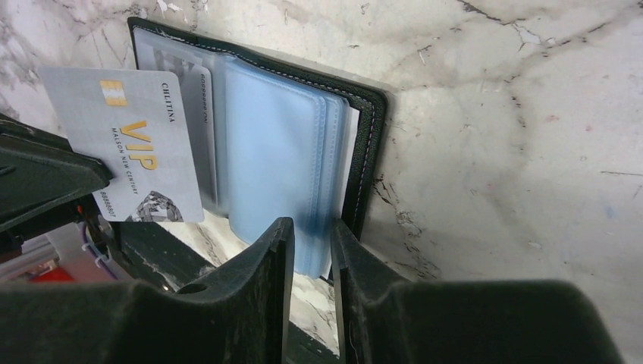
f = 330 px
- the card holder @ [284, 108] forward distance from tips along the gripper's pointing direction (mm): 28
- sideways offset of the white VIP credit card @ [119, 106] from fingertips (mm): left by 82
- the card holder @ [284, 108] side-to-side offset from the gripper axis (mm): left by 10
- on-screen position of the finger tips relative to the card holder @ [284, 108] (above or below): below
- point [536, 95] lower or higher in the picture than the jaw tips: higher
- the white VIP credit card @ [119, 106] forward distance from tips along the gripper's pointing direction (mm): 34
